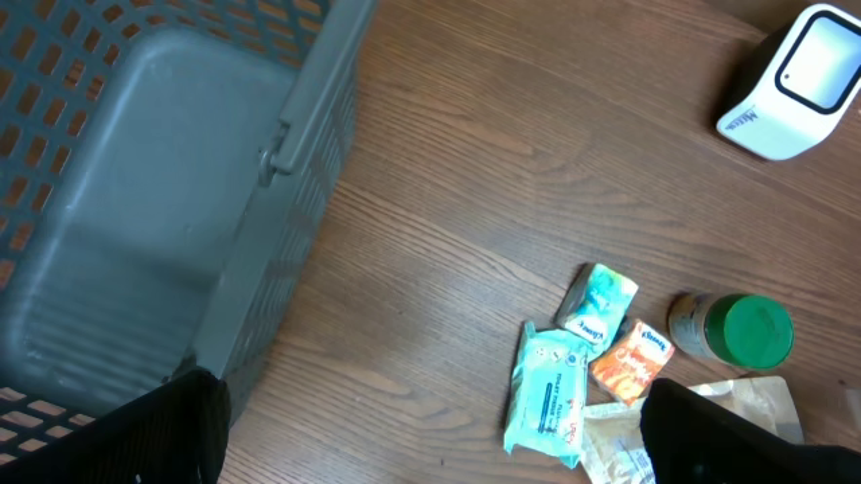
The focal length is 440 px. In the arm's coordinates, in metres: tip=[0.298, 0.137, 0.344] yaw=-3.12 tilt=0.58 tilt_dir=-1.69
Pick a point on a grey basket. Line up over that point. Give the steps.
Grey basket: at (148, 202)
Where the gripper would land: (400, 318)
Gap right in the picture ≈ -0.243 m
Gap up in the picture ≈ 0.108 m
Picture right, in the arm's axes = (cos(yaw), sin(yaw)) = (cos(-3.12), sin(-3.12)) = (-1.000, -0.022)
Picture up, in the arm's axes = (-sin(yaw), cos(yaw)) = (0.022, -1.000)
Move = gap right · picture right + gap up · picture up = -0.243 · (-1.000, -0.022) + 0.108 · (0.022, -1.000) = (0.245, -0.103) m
Target = tip + move = (0.298, 0.137) + (0.245, -0.103) = (0.543, 0.034) m
Length of the move = √(0.245² + (-0.103)²) = 0.266 m
Lined up before the move (within 0.02 m)? 0.266 ≥ 0.02, so no
